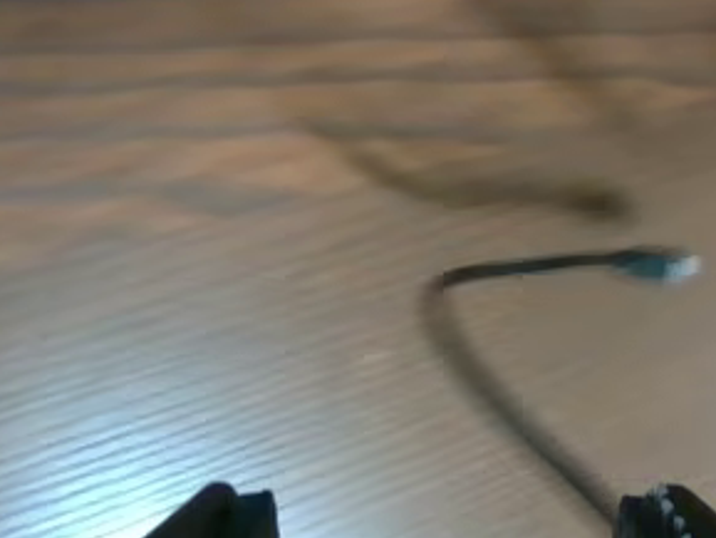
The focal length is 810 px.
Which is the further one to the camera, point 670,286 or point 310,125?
point 670,286

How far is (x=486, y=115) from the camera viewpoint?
257mm

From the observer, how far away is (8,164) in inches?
8.34

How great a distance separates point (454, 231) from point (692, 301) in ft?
0.352

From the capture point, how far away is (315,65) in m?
0.237

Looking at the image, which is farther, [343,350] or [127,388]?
[343,350]

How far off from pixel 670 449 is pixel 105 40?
0.241m

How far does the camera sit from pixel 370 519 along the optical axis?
0.257 m

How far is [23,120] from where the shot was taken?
0.695 ft

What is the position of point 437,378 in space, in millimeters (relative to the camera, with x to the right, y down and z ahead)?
(26, 35, 261)

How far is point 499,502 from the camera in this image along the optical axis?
0.274 m

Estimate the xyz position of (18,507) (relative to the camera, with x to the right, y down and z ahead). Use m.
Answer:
(-0.087, 0.062, 0.221)

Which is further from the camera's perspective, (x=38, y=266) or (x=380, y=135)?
(x=380, y=135)

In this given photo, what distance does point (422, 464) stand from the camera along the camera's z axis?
26.2 centimetres

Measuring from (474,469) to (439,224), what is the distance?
84 mm

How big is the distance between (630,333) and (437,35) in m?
0.128

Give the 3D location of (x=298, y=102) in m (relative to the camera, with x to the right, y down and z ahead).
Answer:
(-0.017, -0.048, 0.236)

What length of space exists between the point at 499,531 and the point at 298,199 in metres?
0.134

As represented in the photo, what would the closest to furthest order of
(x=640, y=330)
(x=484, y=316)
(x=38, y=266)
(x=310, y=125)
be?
(x=38, y=266)
(x=310, y=125)
(x=484, y=316)
(x=640, y=330)

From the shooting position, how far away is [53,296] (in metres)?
0.219

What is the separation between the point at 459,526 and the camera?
0.269 m

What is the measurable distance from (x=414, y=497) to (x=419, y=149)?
111 millimetres

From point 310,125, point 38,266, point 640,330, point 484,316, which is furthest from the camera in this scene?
point 640,330
